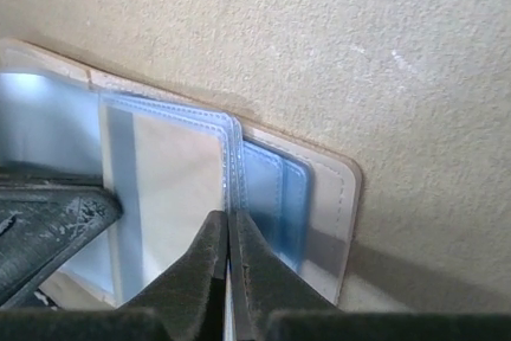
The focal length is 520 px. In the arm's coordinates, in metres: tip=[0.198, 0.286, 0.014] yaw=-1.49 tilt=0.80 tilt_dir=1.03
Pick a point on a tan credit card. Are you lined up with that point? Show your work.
Tan credit card: at (172, 186)
Going straight down, the gripper lands at: (253, 205)
Offset right in the image ≈ -0.029 m
Offset up in the image ≈ -0.001 m
Image right, in the arm's axes = (cos(yaw), sin(yaw)) = (cos(-1.49), sin(-1.49)) = (0.081, -0.997)
Image up, in the arm's axes = (-sin(yaw), cos(yaw)) = (0.997, 0.081)
Move = offset right × image right + offset up × image up = -0.029 × (0.081, -0.997) + (-0.001) × (0.997, 0.081) = (-0.003, 0.029) m
Target = tip + move = (0.198, 0.286) + (-0.003, 0.029) = (0.195, 0.315) m
Length of the move = √((-0.003)² + 0.029²) = 0.029 m
Lined up (within 0.02 m)? 0.029 ≥ 0.02, so no
